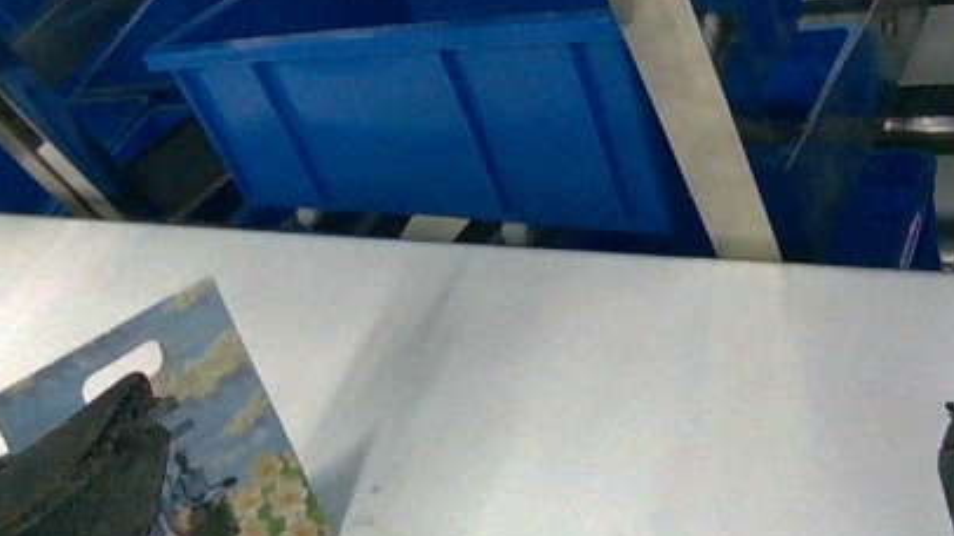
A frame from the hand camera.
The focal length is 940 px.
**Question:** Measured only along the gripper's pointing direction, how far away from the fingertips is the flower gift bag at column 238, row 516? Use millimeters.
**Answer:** 243 mm.

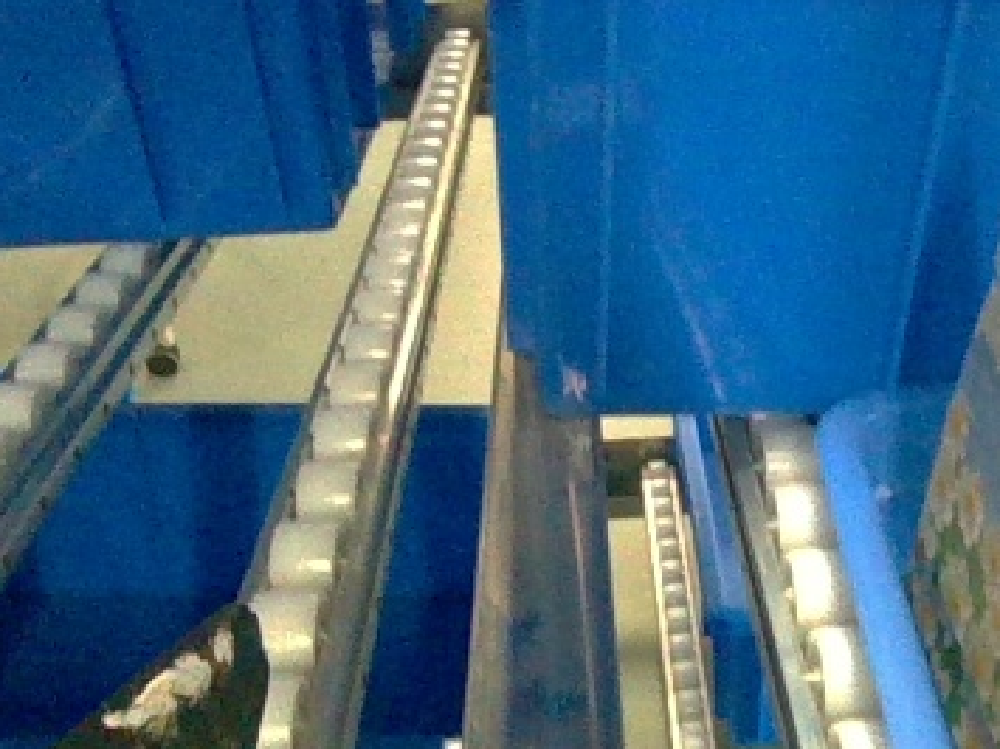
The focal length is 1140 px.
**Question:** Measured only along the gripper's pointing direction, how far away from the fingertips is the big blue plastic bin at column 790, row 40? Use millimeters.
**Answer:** 258 mm.

